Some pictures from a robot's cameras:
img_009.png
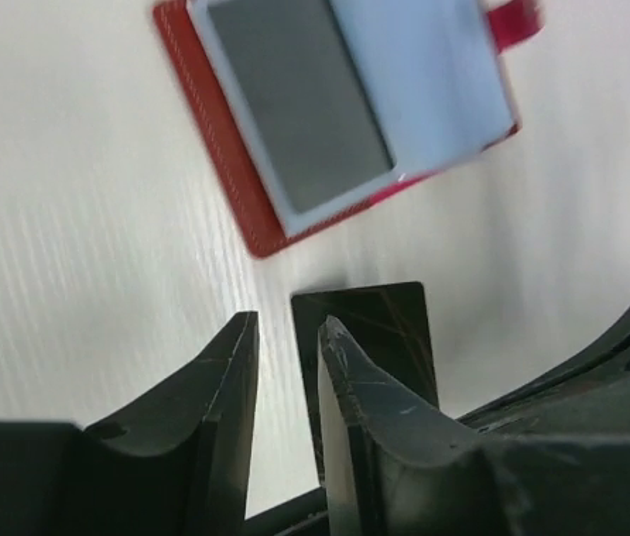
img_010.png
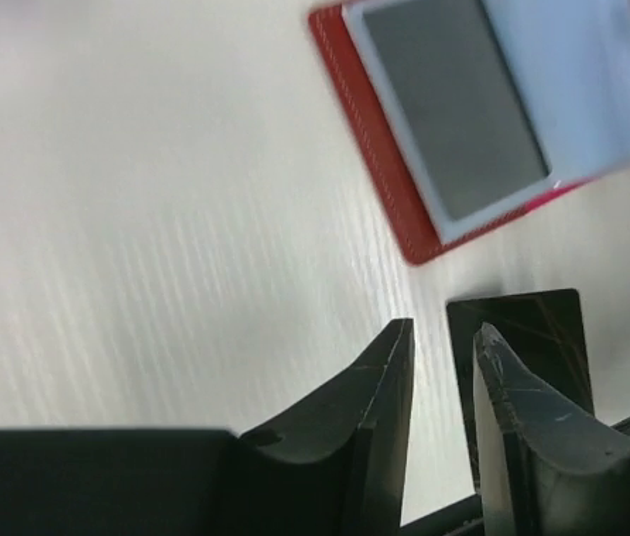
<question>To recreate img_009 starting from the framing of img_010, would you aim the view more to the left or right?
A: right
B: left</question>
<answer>A</answer>
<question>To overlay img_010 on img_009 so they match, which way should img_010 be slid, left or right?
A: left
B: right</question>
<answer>A</answer>
